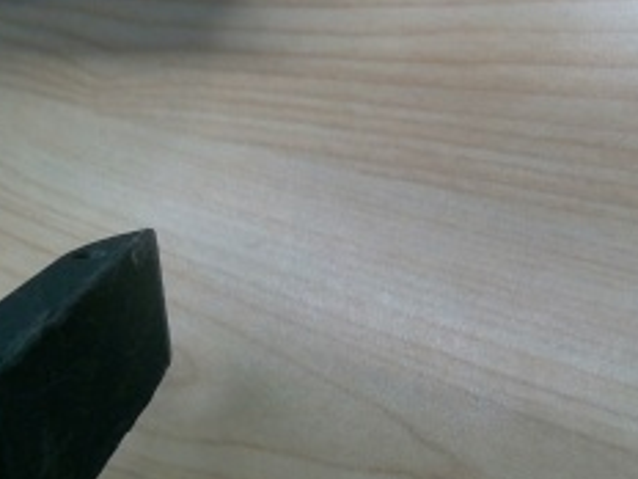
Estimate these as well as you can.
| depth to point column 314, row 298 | 112mm |
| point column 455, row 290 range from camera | 106mm |
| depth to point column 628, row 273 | 99mm |
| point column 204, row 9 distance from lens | 158mm |
